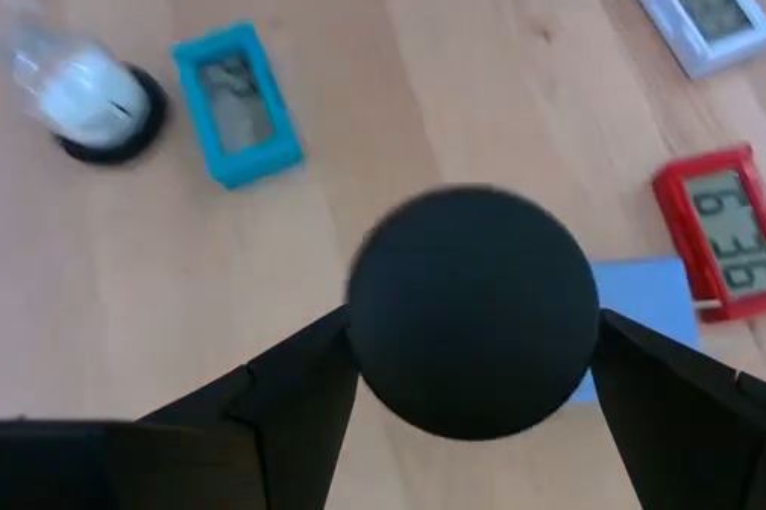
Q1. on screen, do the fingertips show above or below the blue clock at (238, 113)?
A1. below

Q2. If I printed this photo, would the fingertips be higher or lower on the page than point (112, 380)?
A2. higher

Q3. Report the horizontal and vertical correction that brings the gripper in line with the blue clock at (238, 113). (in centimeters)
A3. left by 8.6 and up by 3.7

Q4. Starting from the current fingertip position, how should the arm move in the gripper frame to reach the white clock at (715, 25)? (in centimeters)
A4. right by 11.1, up by 7.1 and forward by 12.8

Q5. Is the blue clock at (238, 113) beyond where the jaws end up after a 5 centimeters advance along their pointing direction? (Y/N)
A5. Y

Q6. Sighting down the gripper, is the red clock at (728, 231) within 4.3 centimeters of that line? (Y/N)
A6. N

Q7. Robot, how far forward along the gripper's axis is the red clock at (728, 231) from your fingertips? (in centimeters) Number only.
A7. 7.6

